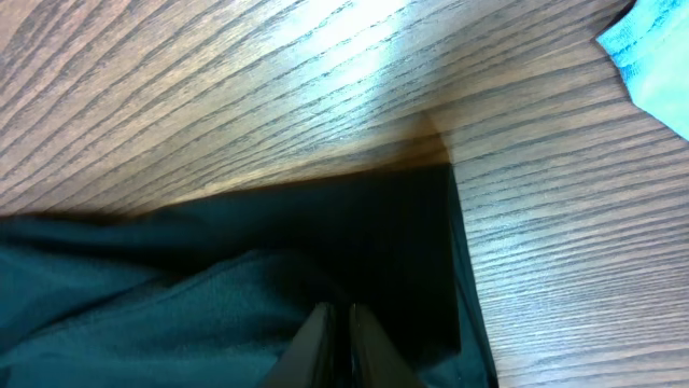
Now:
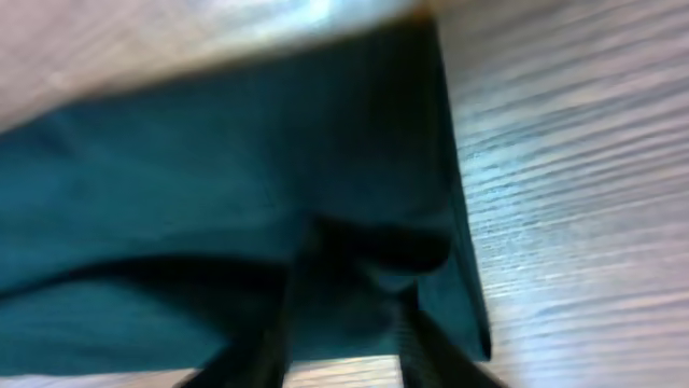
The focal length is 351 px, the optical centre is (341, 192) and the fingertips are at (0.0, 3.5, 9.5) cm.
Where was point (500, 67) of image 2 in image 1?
[491, 192]
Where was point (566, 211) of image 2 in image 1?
[544, 284]
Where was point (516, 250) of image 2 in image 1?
[511, 311]
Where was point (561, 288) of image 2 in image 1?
[548, 342]
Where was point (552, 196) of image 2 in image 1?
[533, 273]
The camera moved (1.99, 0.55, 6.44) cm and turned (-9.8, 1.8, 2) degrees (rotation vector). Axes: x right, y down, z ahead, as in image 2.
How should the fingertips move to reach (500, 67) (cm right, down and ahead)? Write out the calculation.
Same point in image 1: (491, 192)
Lens distortion: small
Corrected for the turn = (491, 192) rotated by (9.8, -1.8, -2) degrees = (479, 127)
Disparity in y = 127 - 67 = 60 px
Pixels from centre = 127 - 192 = -65 px
Depth = (focal length × move down - pixels from centre × move ahead) / disparity = (351 × 0.55 - (-65) × 6.44) / 60 = (193.05 - (-418.6)) / 60 = 611.65 / 60 = 10.2 cm
Right of the camera = (x - centre x) × depth / focal length = (500 - 341) × 10.2 / 351 = 4.6 cm
Down from the camera = (y - centre y) × depth / focal length = (67 - 192) × 10.2 / 351 = -3.6 cm
Offset = (right, down, depth) - fingertips = (4.6, -3.6, 10.2) - (0.0, 3.5, 9.5) = (4.6, -7.1, 0.7) cm
If I closed now, would that point be between the fingertips? no
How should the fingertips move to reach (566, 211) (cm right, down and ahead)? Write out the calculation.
Same point in image 1: (544, 284)
Lens distortion: small
Corrected for the turn = (544, 284) rotated by (9.8, -1.8, -2) degrees = (526, 214)
Disparity in x = 526 - 566 = -40 px
Pixels from centre = 526 - 341 = 185 px
Depth = (focal length × move right - pixels from centre × move ahead) / disparity = (351 × 1.99 - 185 × 6.44) / (-40) = (698.49 - 1191.4) / (-40) = -492.91 / (-40) = 12.3 cm
Right of the camera = (x - centre x) × depth / focal length = (566 - 341) × 12.3 / 351 = 7.9 cm
Down from the camera = (y - centre y) × depth / focal length = (211 - 192) × 12.3 / 351 = 0.7 cm
Offset = (right, down, depth) - fingertips = (7.9, 0.7, 12.3) - (0.0, 3.5, 9.5) = (7.9, -2.8, 2.8) cm
If I closed now, would that point be between the fingertips? no
